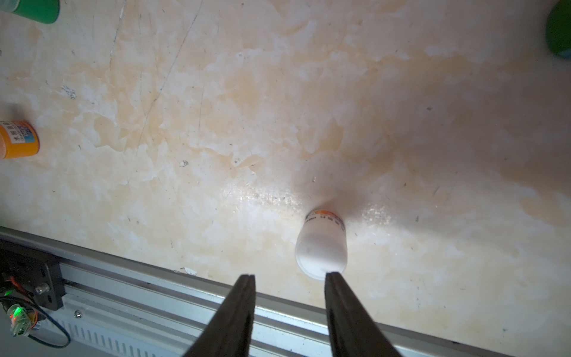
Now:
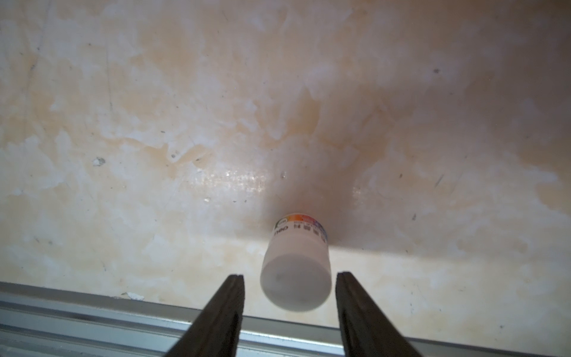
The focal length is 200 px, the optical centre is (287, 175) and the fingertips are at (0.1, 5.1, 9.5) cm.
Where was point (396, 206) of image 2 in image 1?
[401, 208]
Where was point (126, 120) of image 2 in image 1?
[207, 135]
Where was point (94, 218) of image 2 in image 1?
[172, 205]
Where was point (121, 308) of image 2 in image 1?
[178, 280]
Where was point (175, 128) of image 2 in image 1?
[239, 142]
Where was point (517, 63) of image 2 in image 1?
[491, 105]
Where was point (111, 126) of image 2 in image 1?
[197, 139]
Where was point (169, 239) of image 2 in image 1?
[224, 224]
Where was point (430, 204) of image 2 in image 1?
[430, 209]
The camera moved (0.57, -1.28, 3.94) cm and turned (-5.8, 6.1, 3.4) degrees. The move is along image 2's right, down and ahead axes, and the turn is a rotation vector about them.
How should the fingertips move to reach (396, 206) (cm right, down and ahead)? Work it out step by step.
Match in image 1: (401, 208)
Lens distortion: small
Without the rotation = (401, 208) rotated by (5.8, -6.1, -3.4) degrees = (374, 181)
Shift in y = 181 - 206 = -25 px
Pixels from centre = 181 - 175 = 6 px
Depth = (focal length * move down - pixels from centre * move ahead) / shift = (200 * (-1.28) - 6 * 3.94) / (-25) = (-256 - 23.64) / (-25) = -279.64 / (-25) = 11.2 cm
Right of the camera = (x - centre x) * depth / focal length = (396 - 287) * 11.2 / 200 = 6.1 cm
Down from the camera = (y - centre y) * depth / focal length = (206 - 175) * 11.2 / 200 = 1.7 cm
From the fingertips = (right, down, depth) - fingertips = (6.1, 1.7, 11.2) - (0.1, 5.1, 9.5) = (6.0, -3.4, 1.7) cm
If I closed now, would that point be between the fingertips? no
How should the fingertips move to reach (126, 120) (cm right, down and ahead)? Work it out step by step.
Match in image 1: (207, 135)
Lens distortion: small
Without the rotation = (207, 135) rotated by (5.8, -6.1, -3.4) degrees = (176, 117)
Shift in x = 176 - 126 = 50 px
Pixels from centre = 176 - 287 = -111 px
Depth = (focal length * move right - pixels from centre * move ahead) / shift = (200 * 0.57 - (-111) * 3.94) / 50 = (114 - (-437.34)) / 50 = 551.34 / 50 = 11.0 cm
Right of the camera ~ -8.9 cm
Down from the camera ~ -2.8 cm
From the fingertips = (right, down, depth) - fingertips = (-8.9, -2.8, 11.0) - (0.1, 5.1, 9.5) = (-9.0, -7.9, 1.5) cm
If I closed now, would that point be between the fingertips? no
